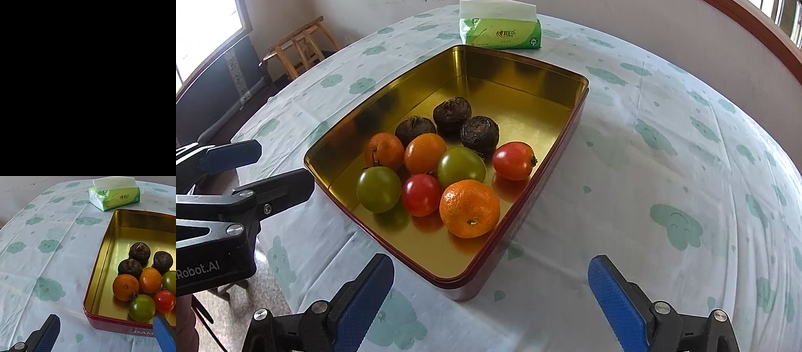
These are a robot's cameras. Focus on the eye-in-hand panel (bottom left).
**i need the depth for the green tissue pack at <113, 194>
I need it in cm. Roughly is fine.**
36cm

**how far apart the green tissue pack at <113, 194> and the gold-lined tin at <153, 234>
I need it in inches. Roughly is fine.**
6in

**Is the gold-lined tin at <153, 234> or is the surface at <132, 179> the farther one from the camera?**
the surface at <132, 179>

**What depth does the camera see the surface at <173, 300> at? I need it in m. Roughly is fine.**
0.16m

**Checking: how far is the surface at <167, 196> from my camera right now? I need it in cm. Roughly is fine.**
44cm

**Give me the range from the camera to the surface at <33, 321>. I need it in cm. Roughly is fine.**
21cm

